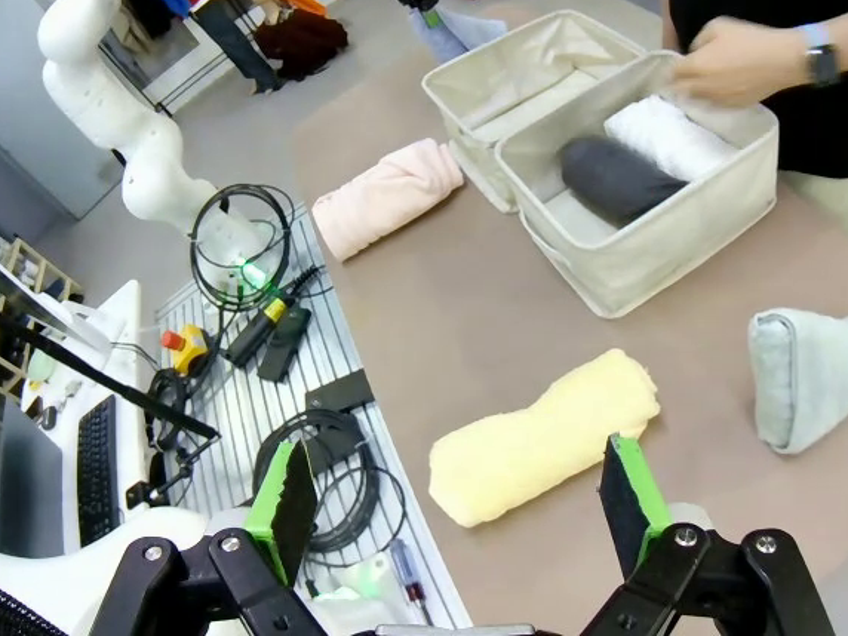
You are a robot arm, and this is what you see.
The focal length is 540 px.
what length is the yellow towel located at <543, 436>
approx. 241 mm

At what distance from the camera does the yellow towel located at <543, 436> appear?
approx. 489 mm

